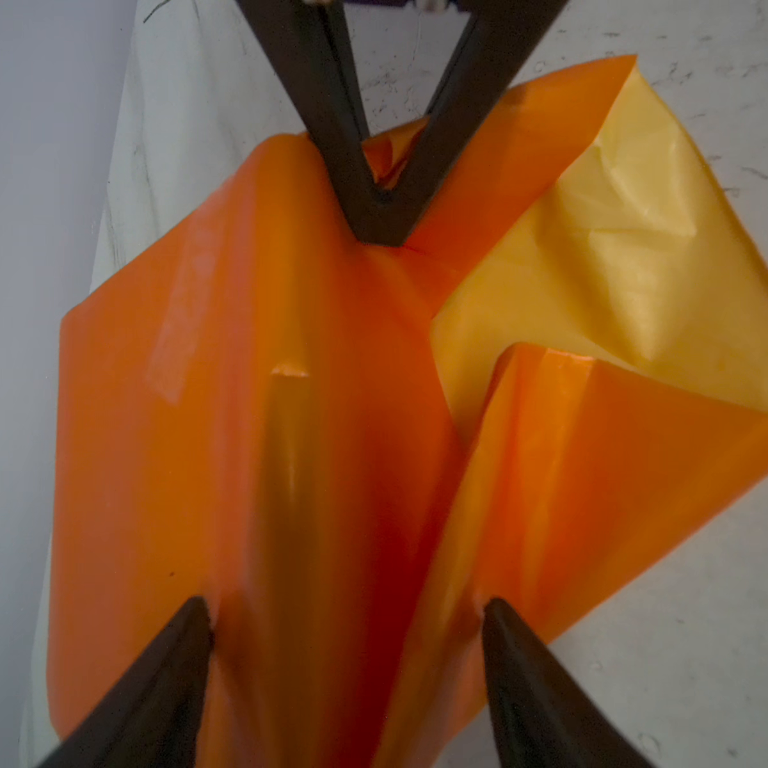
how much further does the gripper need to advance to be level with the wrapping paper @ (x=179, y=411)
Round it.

About 4 cm along the axis.

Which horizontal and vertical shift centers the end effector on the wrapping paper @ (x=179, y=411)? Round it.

Correction is 5 cm left and 3 cm up.

